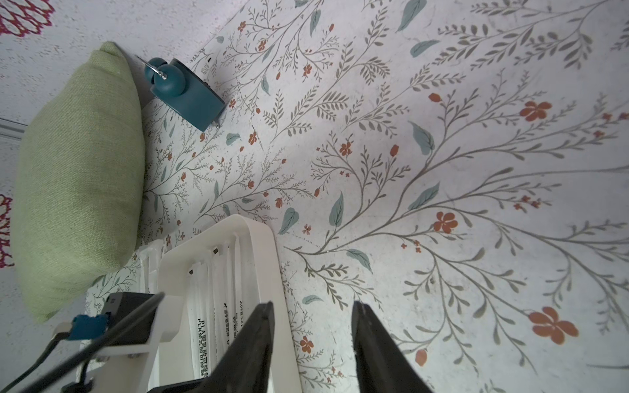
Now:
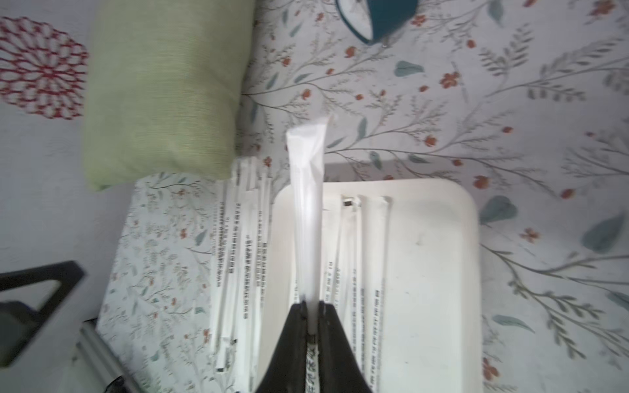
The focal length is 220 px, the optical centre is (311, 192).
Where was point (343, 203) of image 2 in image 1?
[213, 252]
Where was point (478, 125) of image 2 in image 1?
[271, 163]
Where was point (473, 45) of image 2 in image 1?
[259, 111]
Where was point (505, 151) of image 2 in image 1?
[286, 176]
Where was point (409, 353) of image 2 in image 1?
hidden
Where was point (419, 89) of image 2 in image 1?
[239, 150]
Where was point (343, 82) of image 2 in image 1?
[202, 159]
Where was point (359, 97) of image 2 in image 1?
[211, 167]
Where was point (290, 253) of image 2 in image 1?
[186, 310]
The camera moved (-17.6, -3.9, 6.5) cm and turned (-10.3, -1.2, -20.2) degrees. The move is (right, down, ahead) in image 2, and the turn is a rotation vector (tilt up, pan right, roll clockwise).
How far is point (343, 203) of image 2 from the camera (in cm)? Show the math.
In image 1: (213, 252)
Lens distortion: small
Corrected for the turn = (213, 252) rotated by (10.3, 1.2, 20.2) degrees = (213, 176)
Disparity in x = 213 − 343 = -130 px
Pixels from centre = 213 − 311 = -98 px
Depth = (focal length × move right − pixels from centre × move ahead) ÷ disparity = (220 × (-17.6) − (-98) × 6.5) ÷ (-130) = (-3872 − (-637)) ÷ (-130) = -3235 ÷ (-130) = 24.9 cm
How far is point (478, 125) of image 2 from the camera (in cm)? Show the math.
In image 1: (271, 163)
Lens distortion: small
Corrected for the turn = (271, 163) rotated by (10.3, 1.2, 20.2) degrees = (294, 110)
Disparity in x = 294 − 478 = -184 px
Pixels from centre = 294 − 311 = -17 px
Depth = (focal length × move right − pixels from centre × move ahead) ÷ disparity = (220 × (-17.6) − (-17) × 6.5) ÷ (-184) = (-3872 − (-110.5)) ÷ (-184) = -3761.5 ÷ (-184) = 20.4 cm
